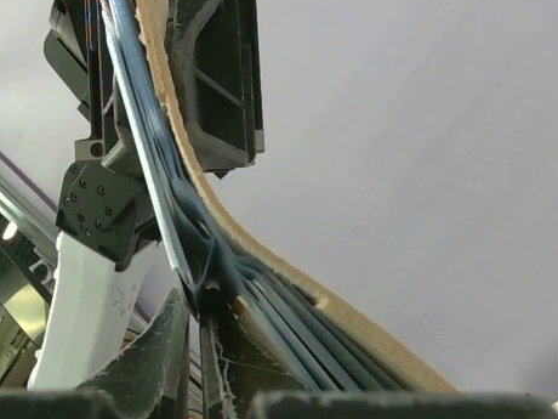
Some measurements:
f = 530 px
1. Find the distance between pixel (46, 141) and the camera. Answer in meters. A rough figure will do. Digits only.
0.73
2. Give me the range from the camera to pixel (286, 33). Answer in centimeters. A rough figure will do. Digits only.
61
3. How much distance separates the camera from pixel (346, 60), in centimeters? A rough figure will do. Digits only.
60
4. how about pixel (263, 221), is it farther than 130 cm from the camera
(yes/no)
No.
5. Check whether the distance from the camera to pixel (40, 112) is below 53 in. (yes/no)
Yes.
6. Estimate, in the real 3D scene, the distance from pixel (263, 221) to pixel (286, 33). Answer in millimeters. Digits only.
227
